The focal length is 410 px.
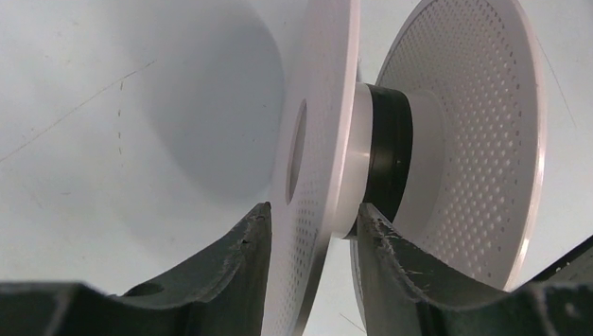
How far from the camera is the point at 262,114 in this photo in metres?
0.30

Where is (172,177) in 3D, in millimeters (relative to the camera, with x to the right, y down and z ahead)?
(-89, 7, 299)

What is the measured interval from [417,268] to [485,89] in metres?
0.09

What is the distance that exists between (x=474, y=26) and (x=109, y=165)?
250mm

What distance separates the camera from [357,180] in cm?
17.1

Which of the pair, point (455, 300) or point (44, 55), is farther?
point (44, 55)

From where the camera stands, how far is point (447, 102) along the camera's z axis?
0.580ft

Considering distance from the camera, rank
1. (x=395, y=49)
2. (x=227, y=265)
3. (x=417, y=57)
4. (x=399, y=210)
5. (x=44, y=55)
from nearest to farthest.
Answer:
(x=227, y=265)
(x=399, y=210)
(x=417, y=57)
(x=395, y=49)
(x=44, y=55)

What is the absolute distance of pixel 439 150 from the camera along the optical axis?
173mm

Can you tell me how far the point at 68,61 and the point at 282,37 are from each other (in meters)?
0.15

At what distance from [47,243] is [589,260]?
1.436 ft

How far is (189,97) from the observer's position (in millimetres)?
297

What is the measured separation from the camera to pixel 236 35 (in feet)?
0.98

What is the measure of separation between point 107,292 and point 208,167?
0.12m

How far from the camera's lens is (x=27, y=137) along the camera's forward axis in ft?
0.94

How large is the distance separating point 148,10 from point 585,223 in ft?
1.31

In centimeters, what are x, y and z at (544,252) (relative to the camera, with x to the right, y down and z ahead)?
(21.6, 7.3, 34.2)

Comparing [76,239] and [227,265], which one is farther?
[76,239]

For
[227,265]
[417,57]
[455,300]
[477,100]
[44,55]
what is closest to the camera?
[455,300]

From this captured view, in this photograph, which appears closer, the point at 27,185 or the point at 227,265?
the point at 227,265

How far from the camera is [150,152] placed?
11.67 inches

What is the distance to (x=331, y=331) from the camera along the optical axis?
0.32 m

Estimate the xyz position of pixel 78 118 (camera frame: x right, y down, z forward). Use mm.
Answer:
(-151, -34, 289)
